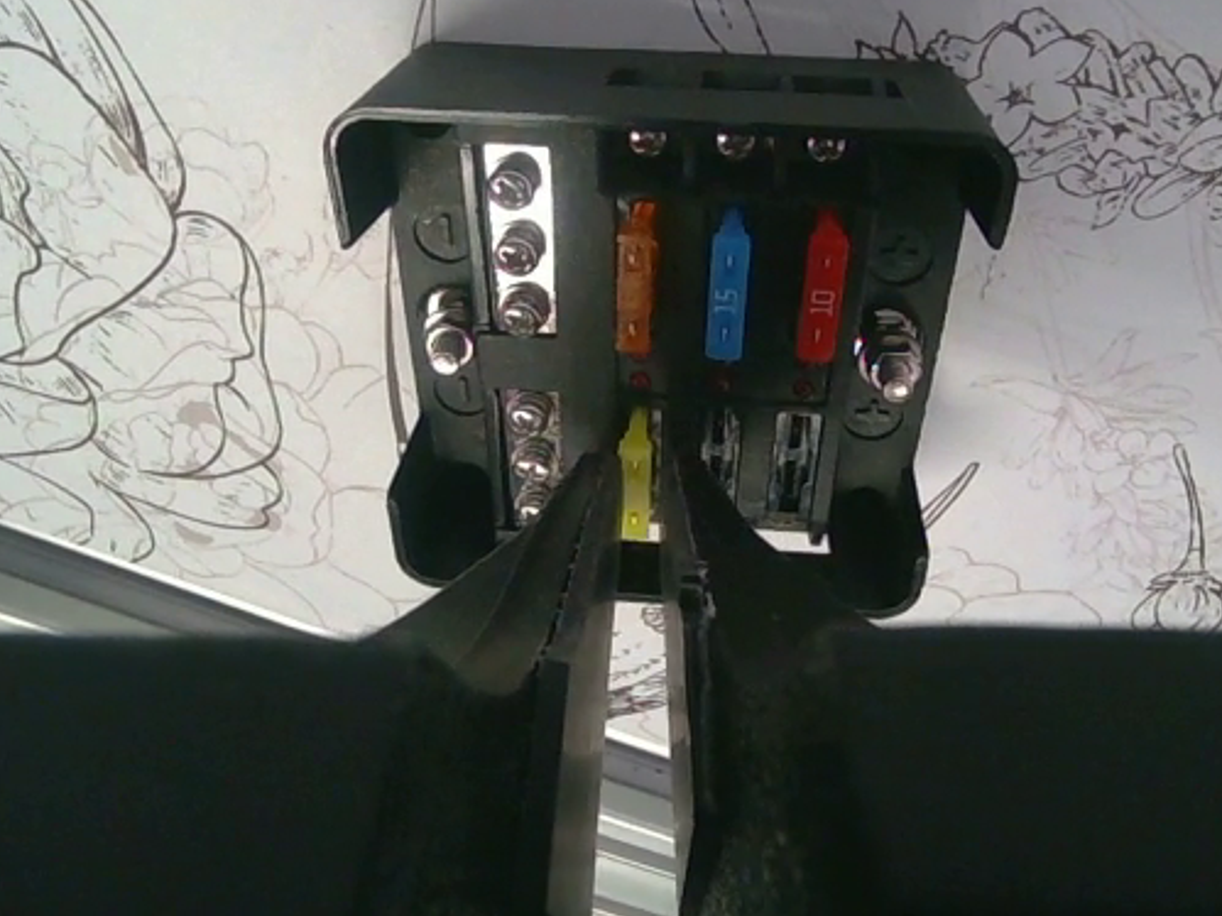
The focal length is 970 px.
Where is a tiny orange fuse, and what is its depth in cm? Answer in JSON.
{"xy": [637, 236], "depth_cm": 13.2}
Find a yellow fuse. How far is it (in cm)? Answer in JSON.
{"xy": [637, 437], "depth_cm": 15.2}
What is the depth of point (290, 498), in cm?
20.4
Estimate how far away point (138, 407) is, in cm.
19.4
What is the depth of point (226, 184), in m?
0.17
